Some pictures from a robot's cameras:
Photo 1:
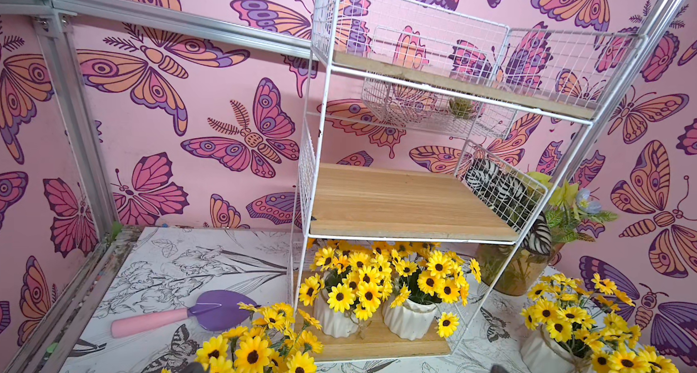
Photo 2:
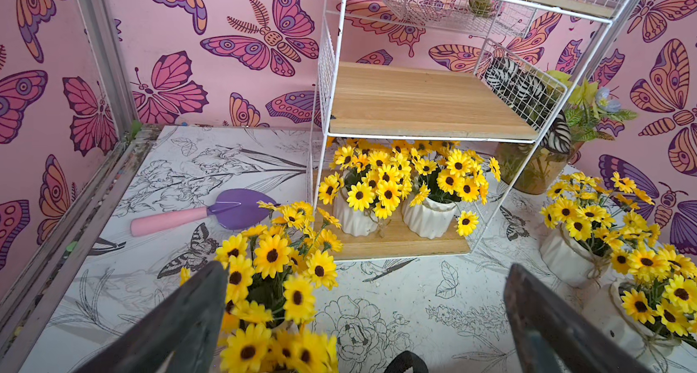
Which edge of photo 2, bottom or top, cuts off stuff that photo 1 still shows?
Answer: top
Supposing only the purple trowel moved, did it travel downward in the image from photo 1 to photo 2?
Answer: no
